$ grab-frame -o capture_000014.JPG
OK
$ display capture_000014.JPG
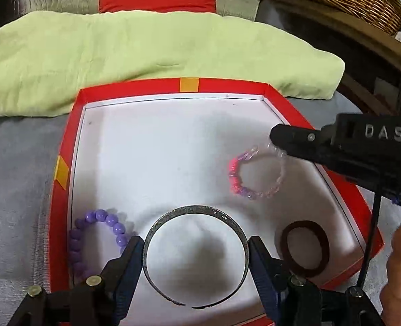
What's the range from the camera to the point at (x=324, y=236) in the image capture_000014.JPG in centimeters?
15.1 centimetres

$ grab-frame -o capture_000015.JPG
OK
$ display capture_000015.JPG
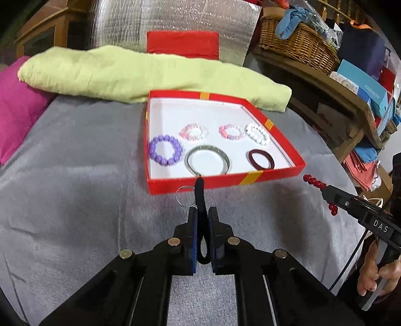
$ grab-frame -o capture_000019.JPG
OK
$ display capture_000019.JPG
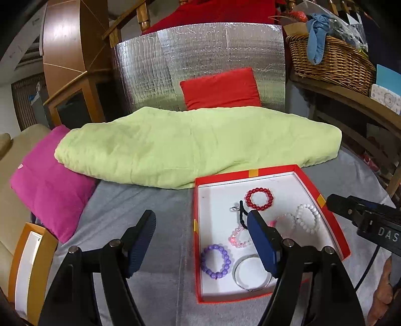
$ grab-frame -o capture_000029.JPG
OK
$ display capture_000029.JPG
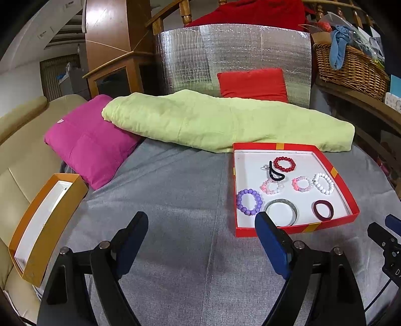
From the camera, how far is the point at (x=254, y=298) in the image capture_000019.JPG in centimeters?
16.1 centimetres

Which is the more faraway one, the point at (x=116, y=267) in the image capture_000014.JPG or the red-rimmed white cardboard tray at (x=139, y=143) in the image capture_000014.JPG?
The red-rimmed white cardboard tray at (x=139, y=143) in the image capture_000014.JPG

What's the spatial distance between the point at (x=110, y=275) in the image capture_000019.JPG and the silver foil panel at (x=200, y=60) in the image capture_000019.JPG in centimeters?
92.0 centimetres

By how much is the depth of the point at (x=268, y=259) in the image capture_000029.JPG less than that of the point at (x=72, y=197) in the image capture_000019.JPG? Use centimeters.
14.1 centimetres

